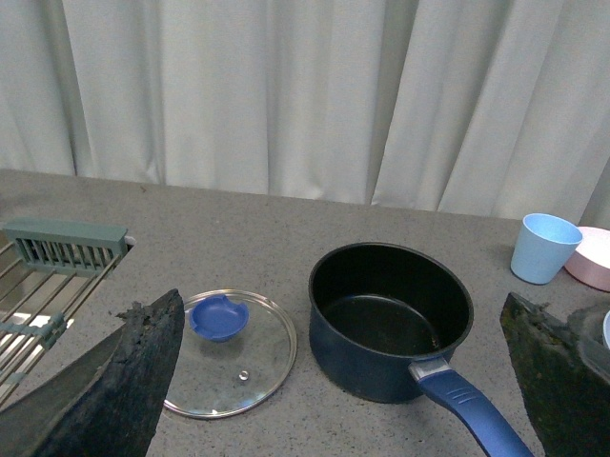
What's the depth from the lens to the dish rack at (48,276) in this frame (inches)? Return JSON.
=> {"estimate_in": 23.8}
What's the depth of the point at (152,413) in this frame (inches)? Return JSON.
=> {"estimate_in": 3.3}
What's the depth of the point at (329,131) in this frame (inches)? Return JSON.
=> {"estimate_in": 25.3}
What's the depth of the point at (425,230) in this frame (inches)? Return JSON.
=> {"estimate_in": 26.1}
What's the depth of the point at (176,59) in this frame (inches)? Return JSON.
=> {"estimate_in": 23.8}
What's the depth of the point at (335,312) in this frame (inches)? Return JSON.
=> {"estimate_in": 18.5}
